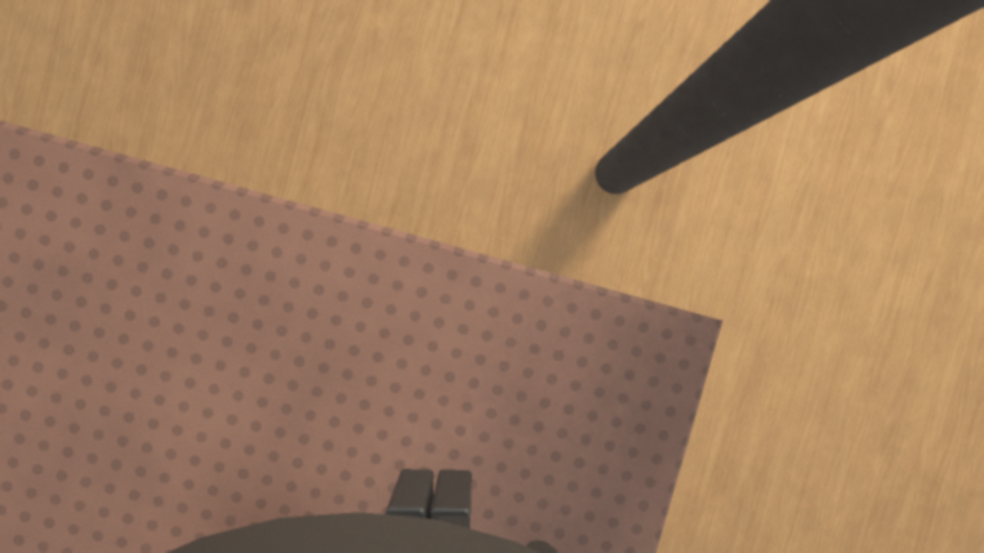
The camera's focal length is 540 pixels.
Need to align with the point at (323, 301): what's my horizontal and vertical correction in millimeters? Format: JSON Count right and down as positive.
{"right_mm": -45, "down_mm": -47}

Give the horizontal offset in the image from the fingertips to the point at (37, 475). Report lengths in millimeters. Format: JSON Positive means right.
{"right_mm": -148}

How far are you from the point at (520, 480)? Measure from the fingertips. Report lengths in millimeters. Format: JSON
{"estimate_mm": 64}

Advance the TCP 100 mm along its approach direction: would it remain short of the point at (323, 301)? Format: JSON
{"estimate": false}

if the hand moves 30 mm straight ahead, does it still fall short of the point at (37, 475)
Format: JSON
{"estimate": true}

